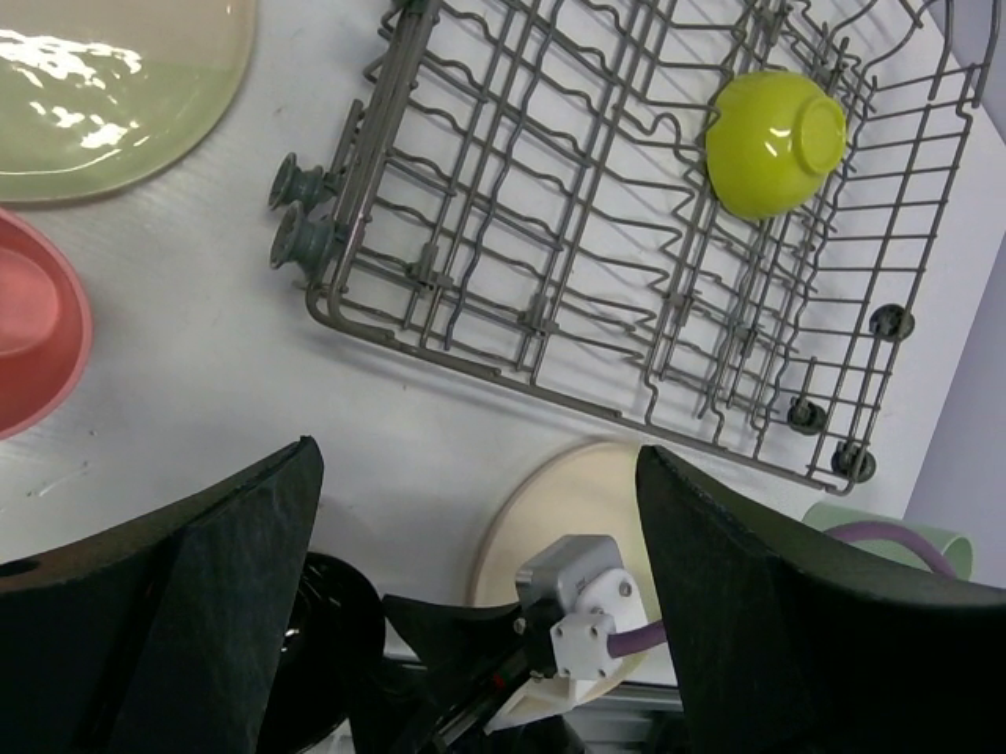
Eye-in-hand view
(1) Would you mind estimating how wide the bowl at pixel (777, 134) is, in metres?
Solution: 0.100
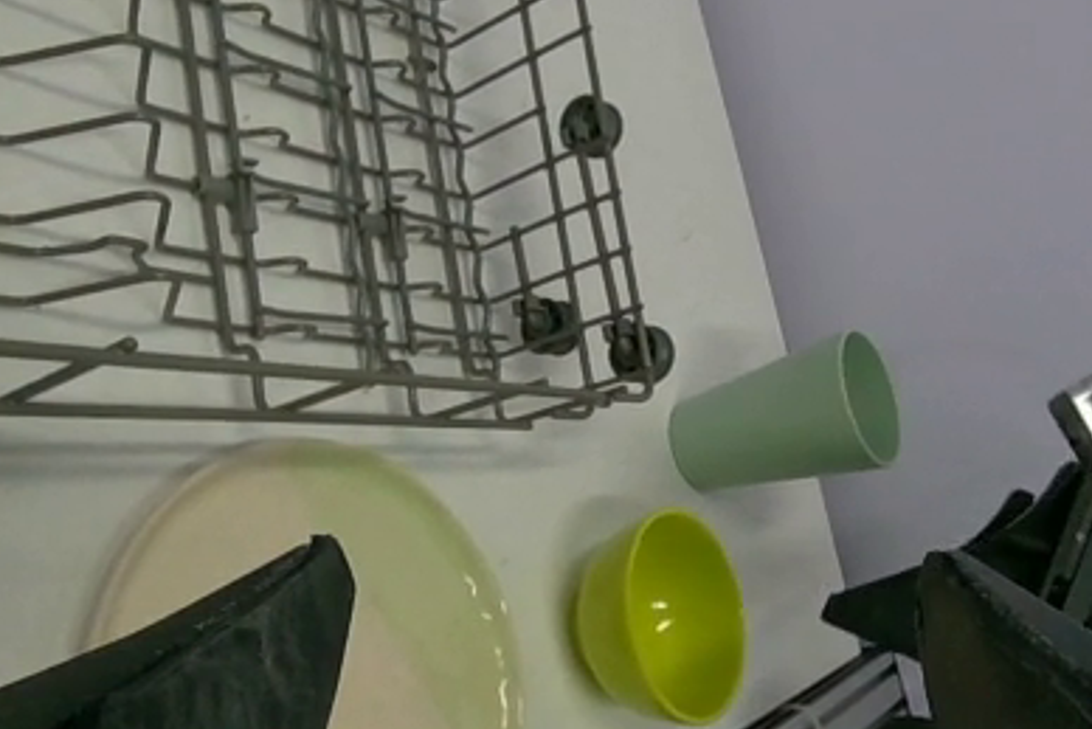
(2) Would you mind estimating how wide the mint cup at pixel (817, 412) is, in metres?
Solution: 0.070
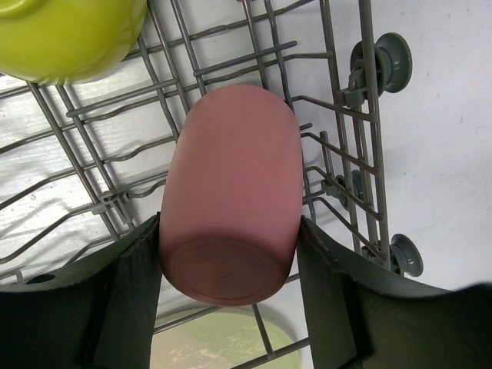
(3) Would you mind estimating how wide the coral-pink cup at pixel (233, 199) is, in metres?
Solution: 0.056
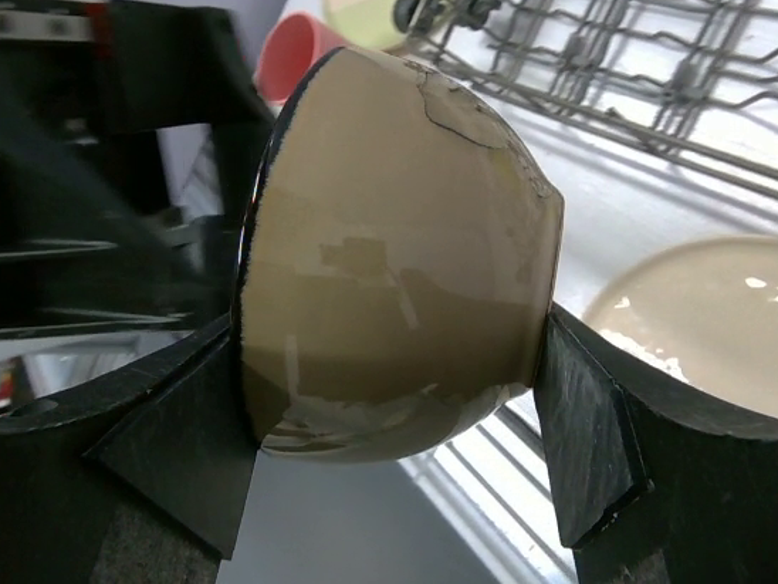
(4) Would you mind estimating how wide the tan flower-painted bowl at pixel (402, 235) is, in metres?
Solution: 0.067
